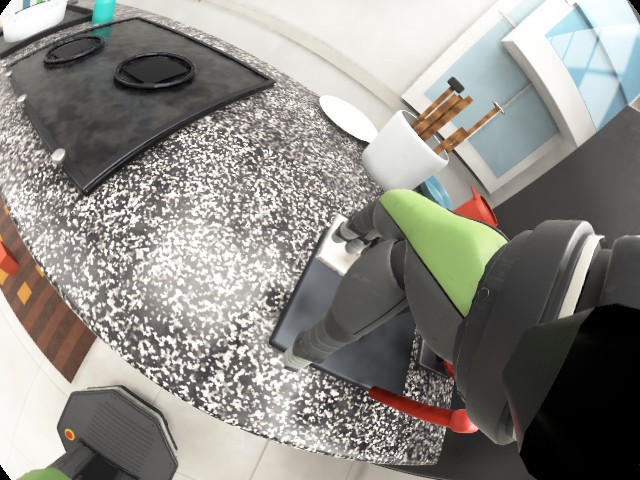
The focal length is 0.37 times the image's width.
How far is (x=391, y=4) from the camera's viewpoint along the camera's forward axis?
74.4 centimetres

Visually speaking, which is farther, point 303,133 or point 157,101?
point 303,133

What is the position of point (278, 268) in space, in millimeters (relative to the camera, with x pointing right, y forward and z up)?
(-67, 373, -46)

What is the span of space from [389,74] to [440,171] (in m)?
0.69

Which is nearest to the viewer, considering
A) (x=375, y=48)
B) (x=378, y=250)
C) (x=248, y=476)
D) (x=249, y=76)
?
(x=378, y=250)

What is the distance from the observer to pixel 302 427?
0.867 feet

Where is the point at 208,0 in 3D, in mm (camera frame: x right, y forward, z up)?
(-761, 873, 1635)

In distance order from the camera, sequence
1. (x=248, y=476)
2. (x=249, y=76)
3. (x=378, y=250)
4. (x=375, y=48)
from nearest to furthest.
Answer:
1. (x=378, y=250)
2. (x=249, y=76)
3. (x=248, y=476)
4. (x=375, y=48)

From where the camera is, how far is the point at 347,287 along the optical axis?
98 millimetres

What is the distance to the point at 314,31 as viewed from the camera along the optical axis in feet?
3.21

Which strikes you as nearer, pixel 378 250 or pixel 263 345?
pixel 378 250

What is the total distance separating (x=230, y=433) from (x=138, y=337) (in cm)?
105.2

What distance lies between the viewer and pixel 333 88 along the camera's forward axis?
121.8 cm

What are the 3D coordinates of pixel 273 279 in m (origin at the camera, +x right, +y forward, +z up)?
(-0.072, 0.359, -0.062)

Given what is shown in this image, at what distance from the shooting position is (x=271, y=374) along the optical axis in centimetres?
28.6

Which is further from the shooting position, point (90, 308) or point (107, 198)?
point (107, 198)

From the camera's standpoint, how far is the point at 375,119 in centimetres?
127.7

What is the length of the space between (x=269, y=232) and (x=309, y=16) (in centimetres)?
136.3

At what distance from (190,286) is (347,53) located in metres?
1.38

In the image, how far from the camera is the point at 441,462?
1.184 ft

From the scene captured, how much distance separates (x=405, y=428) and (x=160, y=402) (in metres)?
1.07

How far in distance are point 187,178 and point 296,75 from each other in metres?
1.26

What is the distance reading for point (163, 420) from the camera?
0.64 meters
